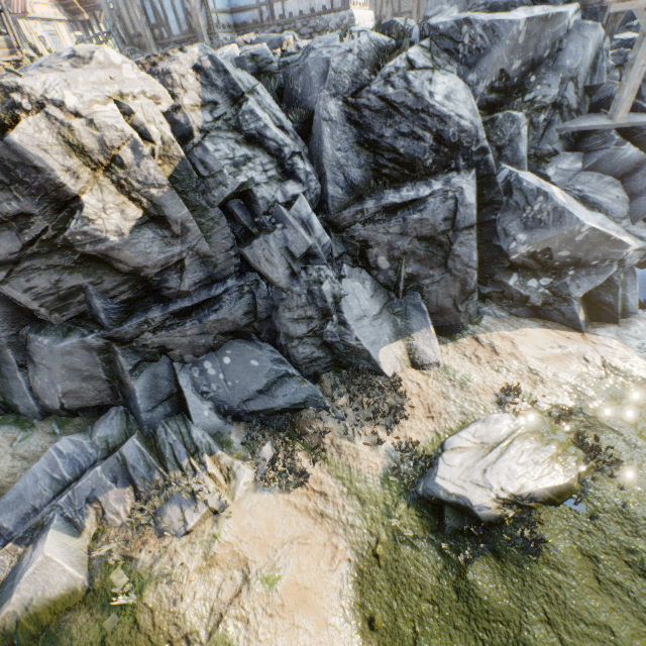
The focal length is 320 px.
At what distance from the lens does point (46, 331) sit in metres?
7.44

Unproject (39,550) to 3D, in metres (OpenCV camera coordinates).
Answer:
(-5.42, 4.36, 6.19)

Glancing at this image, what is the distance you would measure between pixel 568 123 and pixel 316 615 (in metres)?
16.0

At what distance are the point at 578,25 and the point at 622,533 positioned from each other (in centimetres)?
1441

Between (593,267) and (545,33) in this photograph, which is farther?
(593,267)

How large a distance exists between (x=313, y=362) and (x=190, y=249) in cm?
427

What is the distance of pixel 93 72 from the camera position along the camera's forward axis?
579cm

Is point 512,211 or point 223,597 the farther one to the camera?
point 512,211

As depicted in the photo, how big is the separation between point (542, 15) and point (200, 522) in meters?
15.8

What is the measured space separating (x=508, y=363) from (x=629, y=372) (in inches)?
148

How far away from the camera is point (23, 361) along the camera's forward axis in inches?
309

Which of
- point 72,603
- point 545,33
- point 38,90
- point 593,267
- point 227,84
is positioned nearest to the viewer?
point 38,90

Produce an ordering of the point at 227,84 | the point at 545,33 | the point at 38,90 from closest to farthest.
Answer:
the point at 38,90 < the point at 227,84 < the point at 545,33

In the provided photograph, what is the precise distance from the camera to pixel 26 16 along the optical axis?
57.2ft

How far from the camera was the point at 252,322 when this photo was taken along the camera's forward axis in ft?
28.3

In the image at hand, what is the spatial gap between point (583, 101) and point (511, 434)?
12.1 metres

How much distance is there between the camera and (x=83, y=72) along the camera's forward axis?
18.7 feet

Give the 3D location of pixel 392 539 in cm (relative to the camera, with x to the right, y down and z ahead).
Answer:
(145, 455, 678)

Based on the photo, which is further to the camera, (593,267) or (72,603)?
(593,267)

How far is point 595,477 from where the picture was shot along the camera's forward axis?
23.2ft

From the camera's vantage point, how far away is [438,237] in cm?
902

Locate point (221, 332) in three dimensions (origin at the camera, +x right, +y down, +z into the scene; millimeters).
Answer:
(-2655, 251, 8453)

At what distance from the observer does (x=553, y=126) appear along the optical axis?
11.0m
